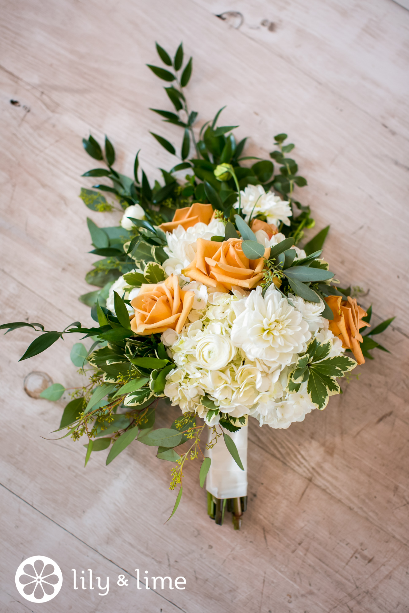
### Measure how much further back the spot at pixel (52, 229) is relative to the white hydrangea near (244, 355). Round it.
23 cm

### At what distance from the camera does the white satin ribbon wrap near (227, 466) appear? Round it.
61 cm

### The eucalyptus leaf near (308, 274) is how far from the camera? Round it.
46 cm

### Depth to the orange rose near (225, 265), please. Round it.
45 cm

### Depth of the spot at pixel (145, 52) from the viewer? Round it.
68 cm

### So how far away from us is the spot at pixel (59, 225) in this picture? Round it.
68 cm

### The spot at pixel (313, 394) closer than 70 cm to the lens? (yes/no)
yes

